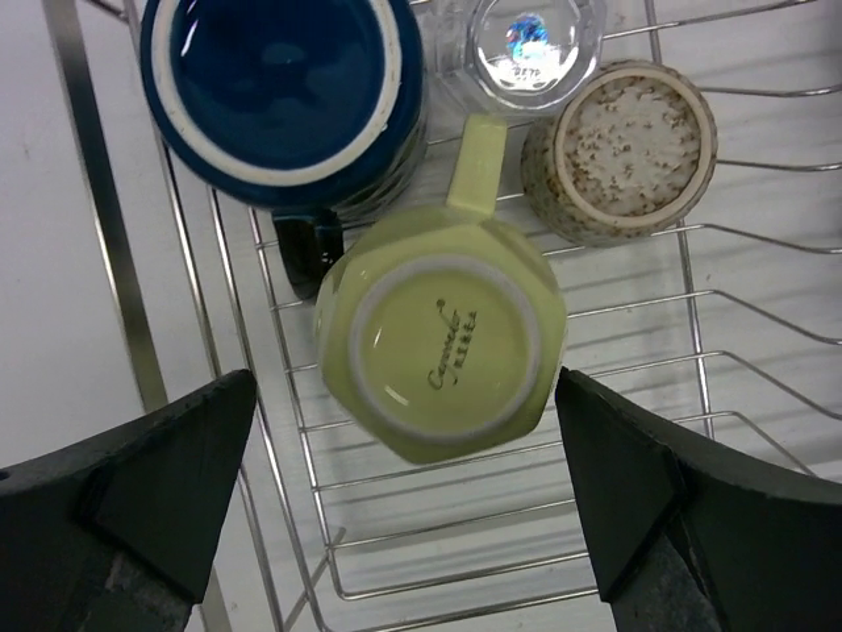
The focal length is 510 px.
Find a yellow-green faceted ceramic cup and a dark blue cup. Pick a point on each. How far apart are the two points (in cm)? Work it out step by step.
Yellow-green faceted ceramic cup: at (442, 315), depth ≈ 13.0 cm
Dark blue cup: at (287, 99), depth ≈ 14.9 cm
Gap across the image ≈ 7.8 cm
Depth gap = 14.9 - 13.0 = 1.9 cm
Straight-line distance = √(gap across the image² + depth gap²) = √(7.8² + 1.9²) = 8.0 cm
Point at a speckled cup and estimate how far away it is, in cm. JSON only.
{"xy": [615, 167], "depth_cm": 19.3}
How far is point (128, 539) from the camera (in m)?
0.09
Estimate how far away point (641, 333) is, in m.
0.27
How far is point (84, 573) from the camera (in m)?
0.08
